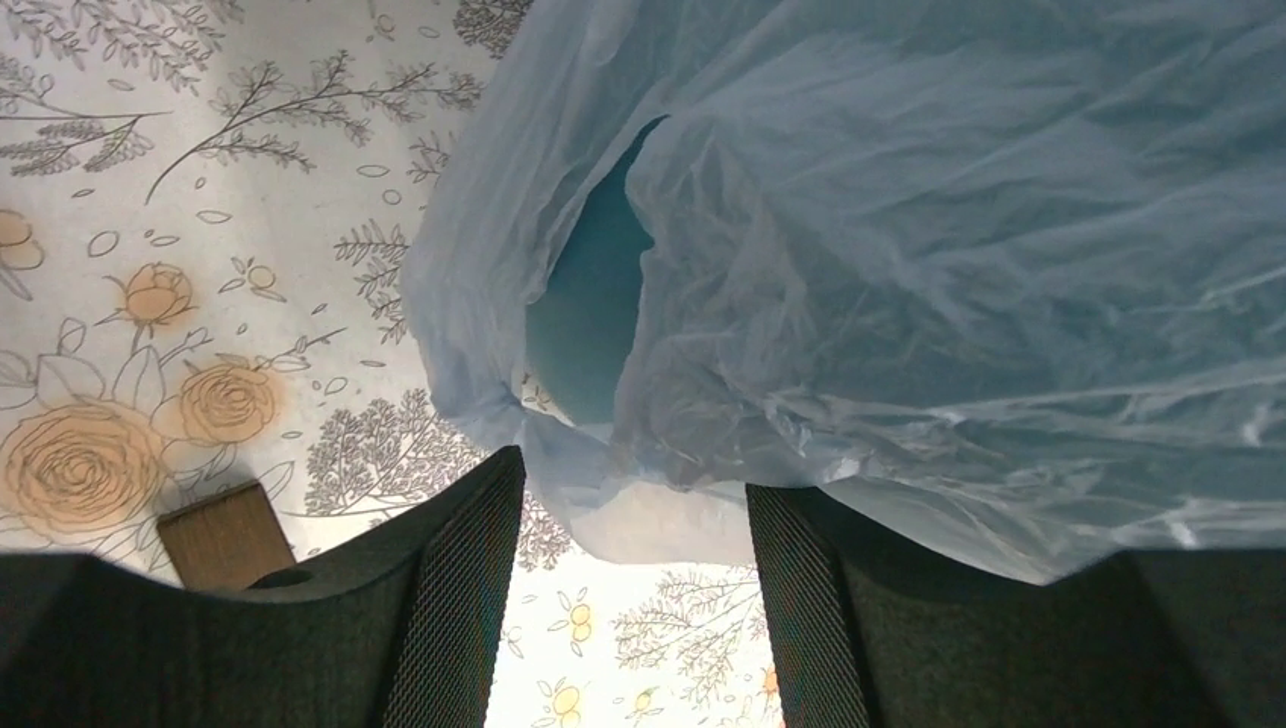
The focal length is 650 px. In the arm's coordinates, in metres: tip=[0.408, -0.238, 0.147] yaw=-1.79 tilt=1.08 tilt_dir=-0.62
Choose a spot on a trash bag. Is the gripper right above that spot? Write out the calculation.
Trash bag: pixel (940, 228)
Going straight down, the gripper lands at: (438, 439)
Error right in the image ~ 0.005 m
Error up in the image ~ 0.036 m
Image right, in the arm's axes = (cos(yaw), sin(yaw)) = (cos(-1.79), sin(-1.79)) = (-0.217, -0.976)
Image up, in the arm's axes = (-sin(yaw), cos(yaw)) = (0.976, -0.217)
Move = error right * image right + error up * image up = 0.005 * (-0.217, -0.976) + 0.036 * (0.976, -0.217) = (0.034, -0.013) m
New position = tip + move = (0.408, -0.238) + (0.034, -0.013) = (0.442, -0.251) m
Distance to move = sqrt(0.034**2 + (-0.013)**2) = 0.036 m
Lined up (within 0.02 m)? 0.036 >= 0.02, so no
